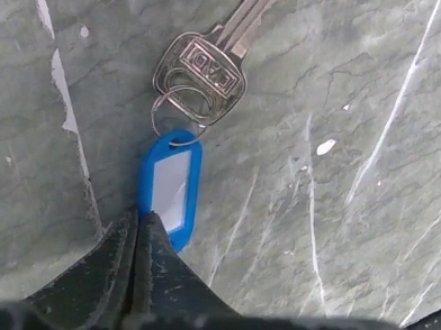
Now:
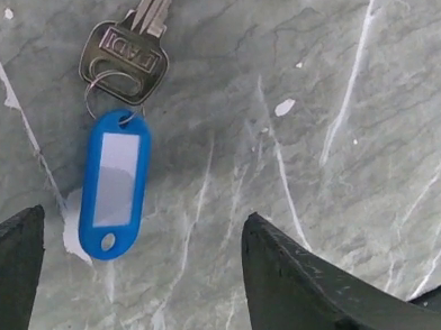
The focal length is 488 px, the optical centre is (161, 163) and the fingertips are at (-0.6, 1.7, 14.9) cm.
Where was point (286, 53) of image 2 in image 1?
[337, 95]
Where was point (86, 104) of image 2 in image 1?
[150, 122]
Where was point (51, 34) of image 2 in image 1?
[123, 57]
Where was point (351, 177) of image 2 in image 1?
[369, 217]
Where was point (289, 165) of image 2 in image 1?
[319, 203]
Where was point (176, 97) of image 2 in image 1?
[231, 130]
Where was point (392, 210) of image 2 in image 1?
[396, 248]
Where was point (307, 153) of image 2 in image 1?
[336, 192]
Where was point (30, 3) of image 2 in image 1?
[108, 23]
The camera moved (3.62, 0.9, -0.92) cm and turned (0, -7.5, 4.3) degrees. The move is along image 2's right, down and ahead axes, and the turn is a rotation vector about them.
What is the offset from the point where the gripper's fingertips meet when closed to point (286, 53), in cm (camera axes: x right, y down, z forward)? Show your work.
In image 1: (337, 95)
Lens distortion: small
Corrected for the turn = (337, 95) rotated by (0, 7.5, -4.3) degrees = (407, 75)
Parallax in x = 407 - 286 = 121 px
Pixels from centre = 407 - 161 = 246 px
Depth = (focal length * move right - pixels from centre * move ahead) / parallax = (488 * 3.62 - 246 * (-0.92)) / 121 = (1766.56 - (-226.32)) / 121 = 1992.88 / 121 = 16.5 cm
Right of the camera = (x - centre x) * depth / focal length = (286 - 161) * 16.5 / 488 = 4.2 cm
Down from the camera = (y - centre y) * depth / focal length = (53 - 163) * 16.5 / 488 = -3.7 cm
From the fingertips = (right, down, depth) - fingertips = (4.2, -3.7, 16.5) - (-0.6, 1.7, 14.9) = (4.8, -5.4, 1.6) cm
Between the fingers? no
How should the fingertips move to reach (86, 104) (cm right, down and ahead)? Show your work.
In image 1: (150, 122)
Lens distortion: small
Corrected for the turn = (150, 122) rotated by (0, 7.5, -4.3) degrees = (211, 120)
Parallax in x = 211 - 86 = 125 px
Pixels from centre = 211 - 161 = 50 px
Depth = (focal length * move right - pixels from centre * move ahead) / parallax = (488 * 3.62 - 50 * (-0.92)) / 125 = (1766.56 - (-46)) / 125 = 1812.56 / 125 = 14.5 cm
Right of the camera = (x - centre x) * depth / focal length = (86 - 161) * 14.5 / 488 = -2.2 cm
Down from the camera = (y - centre y) * depth / focal length = (104 - 163) * 14.5 / 488 = -1.8 cm
From the fingertips = (right, down, depth) - fingertips = (-2.2, -1.8, 14.5) - (-0.6, 1.7, 14.9) = (-1.6, -3.5, -0.4) cm
Between the fingers? no
